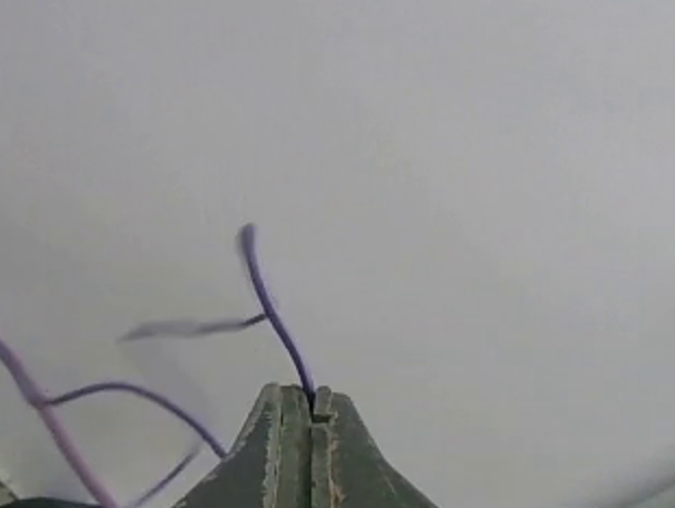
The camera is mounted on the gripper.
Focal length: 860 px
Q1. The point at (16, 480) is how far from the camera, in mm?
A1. 827 mm.

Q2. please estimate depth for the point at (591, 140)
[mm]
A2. 654 mm.

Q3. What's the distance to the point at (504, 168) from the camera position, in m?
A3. 0.672 m.

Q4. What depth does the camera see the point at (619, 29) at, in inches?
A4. 24.6 in.

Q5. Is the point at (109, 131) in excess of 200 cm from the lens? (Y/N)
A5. N.

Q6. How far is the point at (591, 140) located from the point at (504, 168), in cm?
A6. 6.8 cm.

